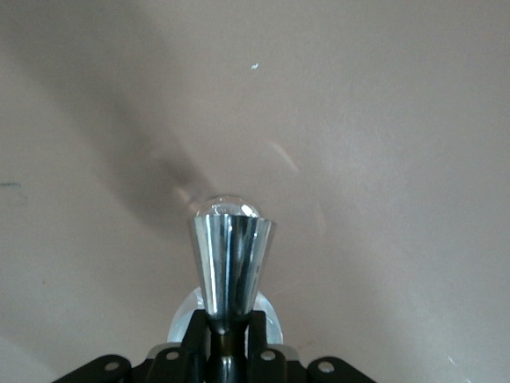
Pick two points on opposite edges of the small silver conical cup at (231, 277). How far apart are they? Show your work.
Real span ≈ 4.9 cm
Edge pixels: (231, 215), (231, 332)
Span in the image = 332 - 215 = 117 px
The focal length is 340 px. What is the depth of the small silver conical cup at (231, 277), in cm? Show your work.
Distance from the camera = focal length * real span / span in the image = 340 * 4.9 / 117 = 14.2 cm
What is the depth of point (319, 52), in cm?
26.8
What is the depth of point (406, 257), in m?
0.38
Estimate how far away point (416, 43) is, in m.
0.27
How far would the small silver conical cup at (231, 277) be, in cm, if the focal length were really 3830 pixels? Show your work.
Distance from the camera = focal length * real span / span in the image = 3830 * 4.9 / 117 = 160.4 cm
